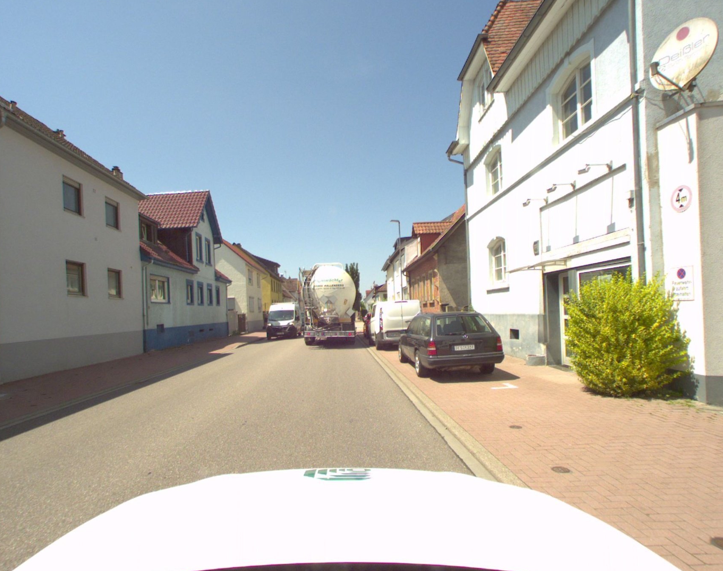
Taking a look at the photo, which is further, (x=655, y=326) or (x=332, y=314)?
(x=332, y=314)

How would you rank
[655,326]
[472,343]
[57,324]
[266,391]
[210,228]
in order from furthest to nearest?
[210,228], [57,324], [472,343], [266,391], [655,326]

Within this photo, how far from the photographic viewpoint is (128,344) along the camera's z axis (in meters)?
16.2

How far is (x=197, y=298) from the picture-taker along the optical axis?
81.3 ft

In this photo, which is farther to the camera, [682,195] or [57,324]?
[57,324]

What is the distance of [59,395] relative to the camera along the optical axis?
26.8 ft

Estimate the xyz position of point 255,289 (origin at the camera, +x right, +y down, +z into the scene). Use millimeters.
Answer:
(-11498, 437, 43695)

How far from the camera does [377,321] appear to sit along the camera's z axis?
1688 cm

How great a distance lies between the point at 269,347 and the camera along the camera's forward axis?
792 inches

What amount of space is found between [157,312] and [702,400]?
64.1ft

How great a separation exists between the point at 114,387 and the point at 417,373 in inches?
284

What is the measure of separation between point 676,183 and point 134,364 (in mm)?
15169

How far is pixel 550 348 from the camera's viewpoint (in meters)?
10.4

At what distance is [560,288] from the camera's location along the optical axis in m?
10.4

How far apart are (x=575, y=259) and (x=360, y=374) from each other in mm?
5429

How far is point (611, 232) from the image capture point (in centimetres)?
800

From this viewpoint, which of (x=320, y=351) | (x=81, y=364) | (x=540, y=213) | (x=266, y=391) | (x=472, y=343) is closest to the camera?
(x=266, y=391)

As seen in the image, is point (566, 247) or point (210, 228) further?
point (210, 228)

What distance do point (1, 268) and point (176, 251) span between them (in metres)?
14.5

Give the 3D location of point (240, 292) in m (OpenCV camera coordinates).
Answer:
(-11.85, 0.74, 39.30)

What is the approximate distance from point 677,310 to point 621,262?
1342 mm

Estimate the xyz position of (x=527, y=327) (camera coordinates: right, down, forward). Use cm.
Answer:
(438, 113, 1130)

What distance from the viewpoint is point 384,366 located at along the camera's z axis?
1198 centimetres
